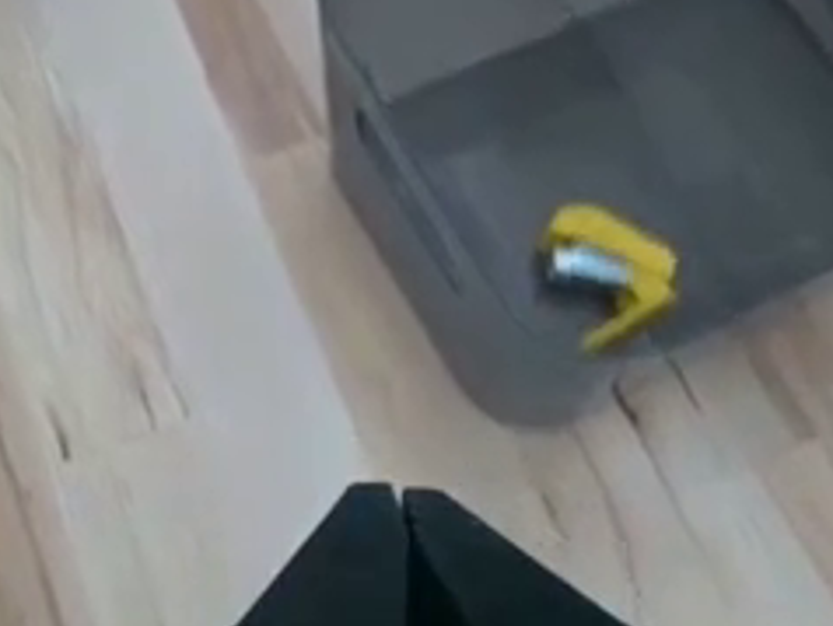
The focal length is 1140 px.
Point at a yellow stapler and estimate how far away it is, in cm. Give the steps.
Location: (607, 257)
Edge pixels: (575, 204), (642, 327)
Size in the image = √((642 - 575)² + (327 - 204)²) = 140 px
True size ≈ 4.2 cm
Distance = focal length · true size / size in the image = 1140 · 4.2 / 140 = 34.2 cm
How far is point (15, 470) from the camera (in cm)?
33.0
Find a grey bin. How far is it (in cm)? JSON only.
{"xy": [659, 33], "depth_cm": 39.7}
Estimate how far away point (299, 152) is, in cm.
37.5
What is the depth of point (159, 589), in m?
0.32
